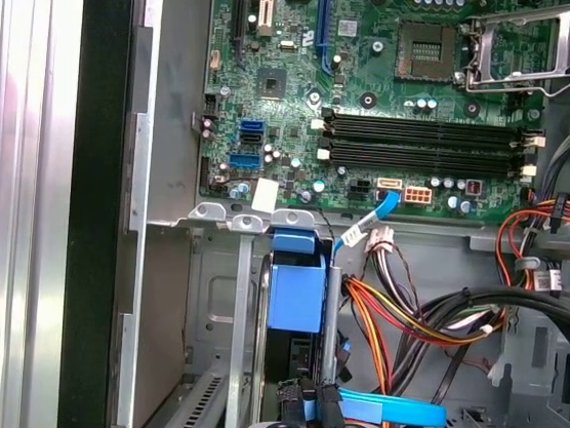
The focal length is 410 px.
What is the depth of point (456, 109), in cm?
29.4
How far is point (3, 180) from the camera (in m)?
0.335
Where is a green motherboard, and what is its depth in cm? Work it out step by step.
Position in the image: (289, 86)
Opposite edges: (206, 84), (541, 111)
Size in the image = sqrt((541 - 206)^2 + (111 - 84)^2) = 336 px
Physical size ≈ 24.6 cm
Distance = focal length * physical size / size in the image = 410 * 24.6 / 336 = 30.0 cm
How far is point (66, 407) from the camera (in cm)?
15.3
